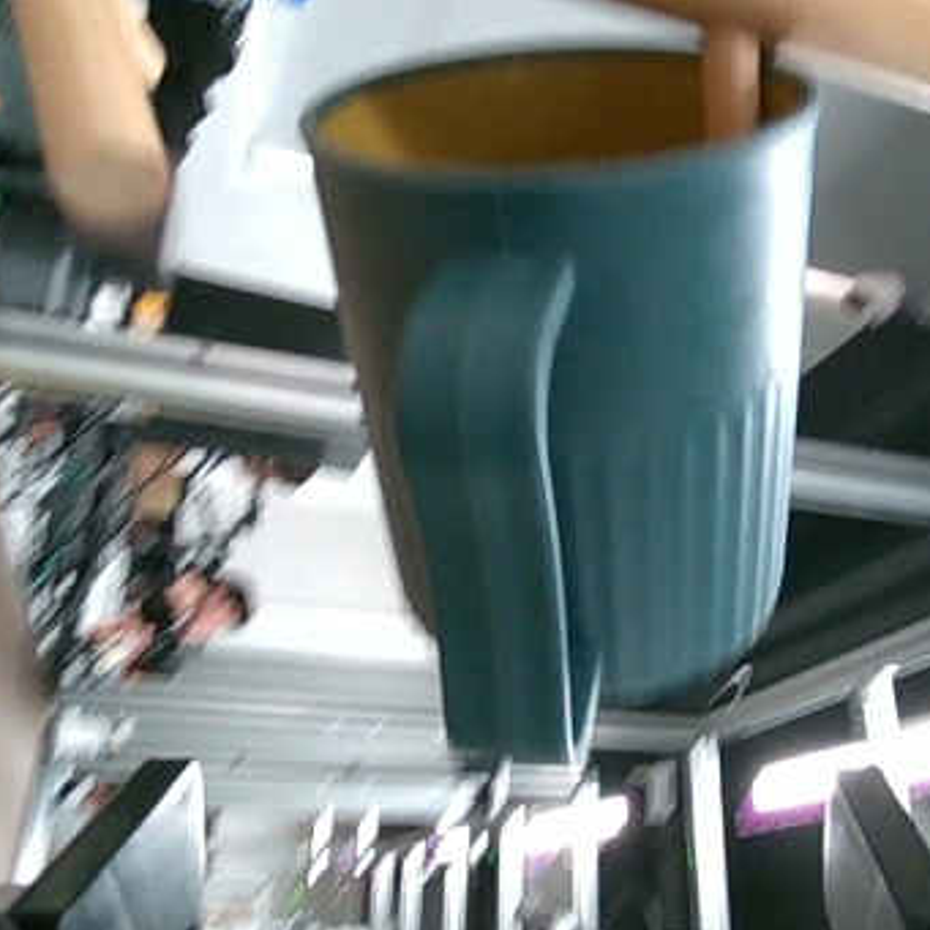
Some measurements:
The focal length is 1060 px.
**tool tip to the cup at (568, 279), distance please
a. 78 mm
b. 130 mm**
a. 78 mm

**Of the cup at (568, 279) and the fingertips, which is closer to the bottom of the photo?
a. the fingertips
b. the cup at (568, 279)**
a. the fingertips

